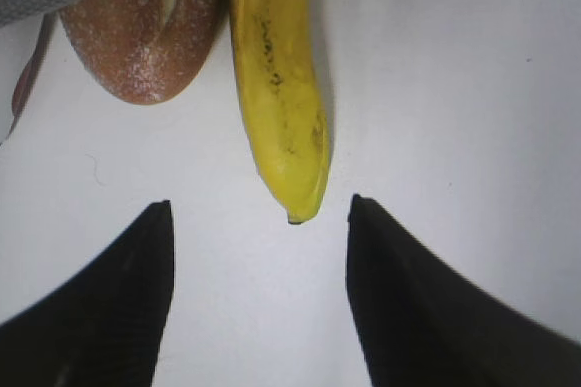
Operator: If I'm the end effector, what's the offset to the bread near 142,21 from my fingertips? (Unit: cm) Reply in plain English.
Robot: Roughly 4.2 cm to the left, 3.5 cm up and 8.7 cm forward.
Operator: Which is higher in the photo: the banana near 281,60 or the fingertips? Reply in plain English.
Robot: In the photo, the banana near 281,60 appears higher than the fingertips.
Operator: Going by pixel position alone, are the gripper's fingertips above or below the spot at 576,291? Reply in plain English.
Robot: The gripper's fingertips appear above the spot at 576,291 in the image.
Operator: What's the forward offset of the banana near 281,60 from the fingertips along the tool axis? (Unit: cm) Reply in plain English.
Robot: Roughly 9.3 cm.
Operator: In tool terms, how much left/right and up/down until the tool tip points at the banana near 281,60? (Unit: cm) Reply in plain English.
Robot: 1.1 cm to the right and 1.7 cm up, roughly.
